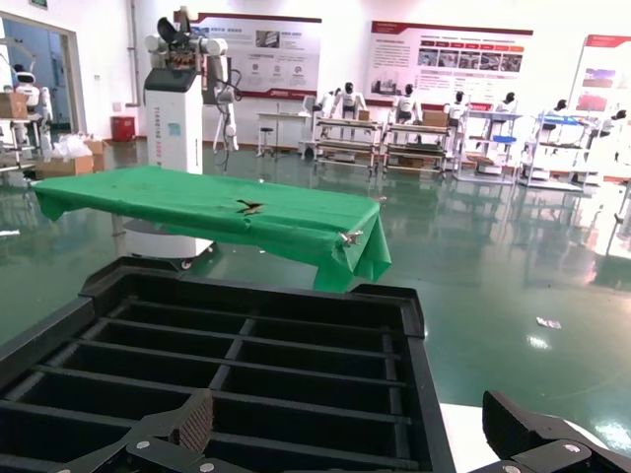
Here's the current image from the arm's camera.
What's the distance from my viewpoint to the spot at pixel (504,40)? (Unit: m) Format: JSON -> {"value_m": 5.795}
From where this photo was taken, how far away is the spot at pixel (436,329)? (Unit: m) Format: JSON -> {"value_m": 2.049}
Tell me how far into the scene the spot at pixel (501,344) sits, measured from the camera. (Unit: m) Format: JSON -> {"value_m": 1.956}
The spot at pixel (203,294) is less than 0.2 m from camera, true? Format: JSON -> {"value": false}
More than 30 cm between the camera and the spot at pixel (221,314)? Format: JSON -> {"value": true}
